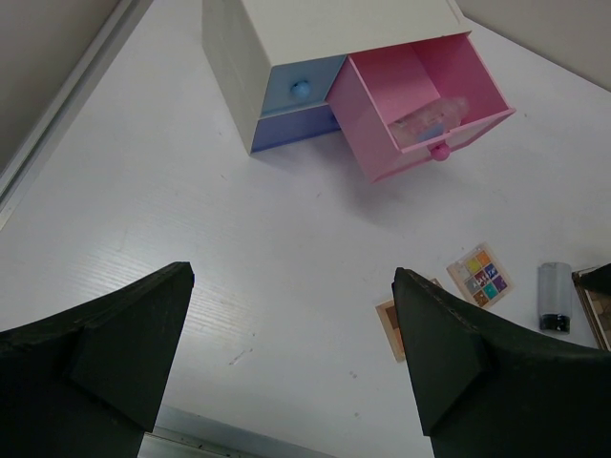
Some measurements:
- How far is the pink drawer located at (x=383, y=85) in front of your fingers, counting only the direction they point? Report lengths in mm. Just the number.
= 316
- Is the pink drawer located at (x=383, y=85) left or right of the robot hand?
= right
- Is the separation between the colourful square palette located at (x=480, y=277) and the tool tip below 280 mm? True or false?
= false
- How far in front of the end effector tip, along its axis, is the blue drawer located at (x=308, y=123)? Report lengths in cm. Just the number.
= 29.5
